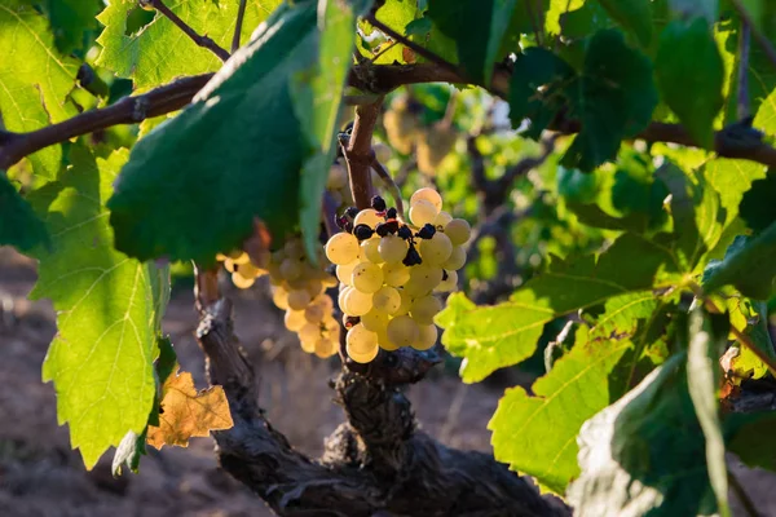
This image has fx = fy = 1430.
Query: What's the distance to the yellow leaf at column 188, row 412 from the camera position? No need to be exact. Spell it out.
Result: seventy-three centimetres
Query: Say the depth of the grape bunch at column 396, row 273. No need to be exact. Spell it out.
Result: sixty-seven centimetres
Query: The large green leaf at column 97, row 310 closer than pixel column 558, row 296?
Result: no
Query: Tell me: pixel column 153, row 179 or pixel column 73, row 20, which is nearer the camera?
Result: pixel column 153, row 179
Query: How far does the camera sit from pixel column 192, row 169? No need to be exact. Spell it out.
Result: fifty-three centimetres
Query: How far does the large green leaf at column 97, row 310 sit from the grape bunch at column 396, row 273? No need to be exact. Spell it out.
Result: fourteen centimetres
